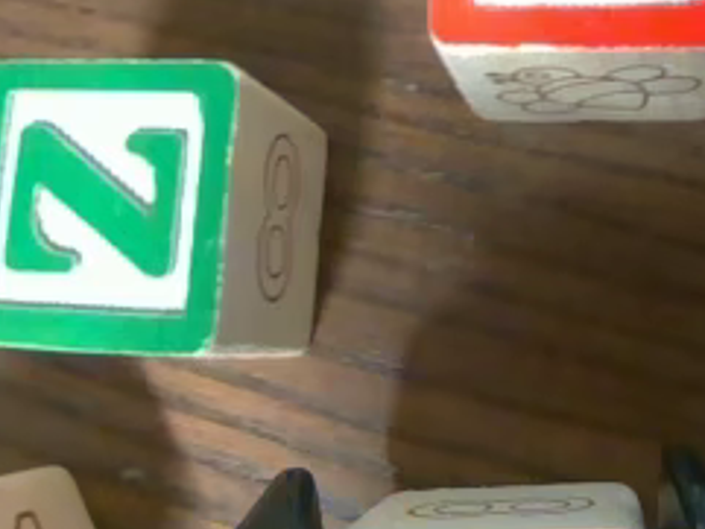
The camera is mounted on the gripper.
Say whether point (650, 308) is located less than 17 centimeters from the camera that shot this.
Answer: Yes.
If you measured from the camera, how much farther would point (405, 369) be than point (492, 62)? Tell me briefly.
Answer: 2.6 centimeters, approximately.
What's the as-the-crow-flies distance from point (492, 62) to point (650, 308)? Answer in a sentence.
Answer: My estimate is 3.8 centimeters.
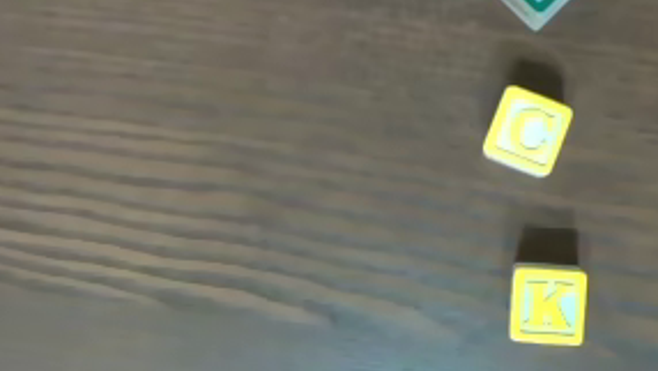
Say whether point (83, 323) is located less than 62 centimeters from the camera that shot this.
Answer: Yes.
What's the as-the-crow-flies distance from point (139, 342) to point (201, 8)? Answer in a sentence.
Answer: My estimate is 15.3 centimeters.
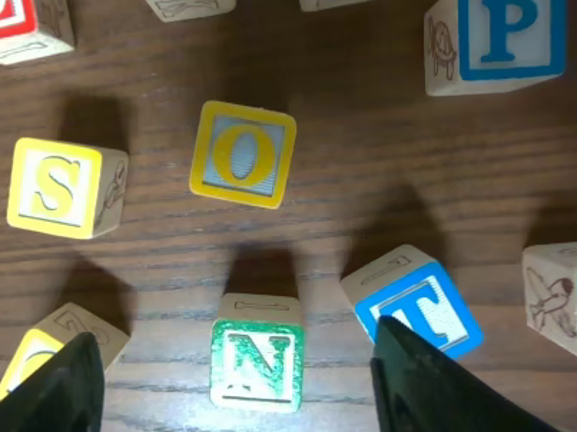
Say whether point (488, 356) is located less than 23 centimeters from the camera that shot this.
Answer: Yes.
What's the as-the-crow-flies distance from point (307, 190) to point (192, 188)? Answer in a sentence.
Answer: My estimate is 4.9 centimeters.
